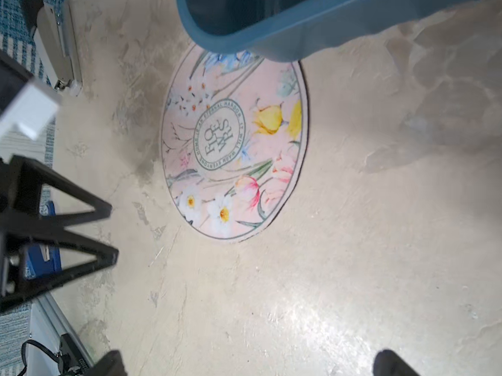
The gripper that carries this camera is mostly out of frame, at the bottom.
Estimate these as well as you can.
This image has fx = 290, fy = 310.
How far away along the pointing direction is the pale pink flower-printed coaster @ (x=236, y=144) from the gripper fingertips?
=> 7.1 inches.
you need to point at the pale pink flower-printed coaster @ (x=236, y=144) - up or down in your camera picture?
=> Up.
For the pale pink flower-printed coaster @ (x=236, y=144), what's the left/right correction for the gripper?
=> Left by 0.5 inches.
